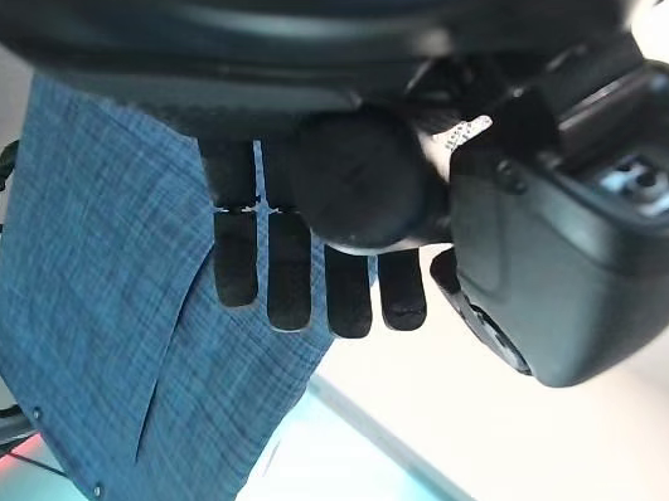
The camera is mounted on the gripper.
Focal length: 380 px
<question>Taking depth into account, what's the distance between the spot at column 620, row 270 and the spot at column 468, row 225 (centimeters)? No need to be exact. Don't use digits.</question>
<answer>Three centimetres</answer>
<question>The spot at column 333, row 101 from the spot at column 667, row 154, distance (centimeters)? No need to be exact. Don't use digits.</question>
<answer>Five centimetres</answer>
<question>Taking depth into account, what's the distance between the spot at column 245, row 103 and the spot at column 505, row 197 (centimeters)? No need to be exact. Don't use digits.</question>
<answer>Four centimetres</answer>
<question>Estimate how far from the lens the spot at column 420, row 178 is. Measure in centimeters. No need to be exact. Don't use digits.</question>
<answer>Seven centimetres</answer>
<question>For this image, determine the depth of the spot at column 333, row 101. Measure in centimeters. No need to be exact. Don't use digits.</question>
<answer>Six centimetres</answer>
<question>the spot at column 620, row 270 further than 10 centimetres from cam
Answer yes or no.</question>
<answer>No</answer>
